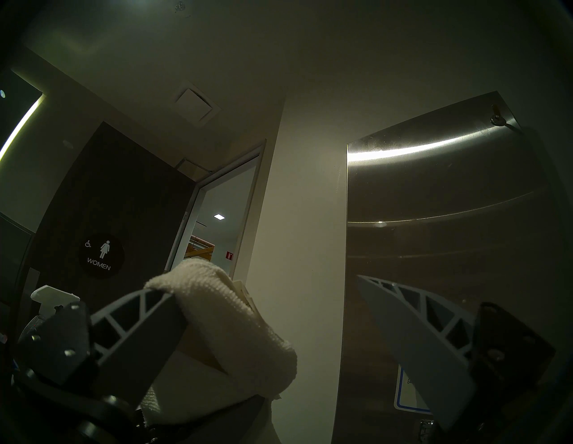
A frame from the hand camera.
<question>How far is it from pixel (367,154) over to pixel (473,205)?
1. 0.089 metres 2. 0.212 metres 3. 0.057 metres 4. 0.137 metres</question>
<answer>2</answer>
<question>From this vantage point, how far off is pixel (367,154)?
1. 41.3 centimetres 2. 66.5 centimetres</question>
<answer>1</answer>
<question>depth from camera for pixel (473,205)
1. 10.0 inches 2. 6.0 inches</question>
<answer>1</answer>
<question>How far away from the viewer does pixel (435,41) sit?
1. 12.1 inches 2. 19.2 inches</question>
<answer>2</answer>
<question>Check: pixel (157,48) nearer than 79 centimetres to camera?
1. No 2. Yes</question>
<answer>1</answer>
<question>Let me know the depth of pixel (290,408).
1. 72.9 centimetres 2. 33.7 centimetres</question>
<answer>2</answer>
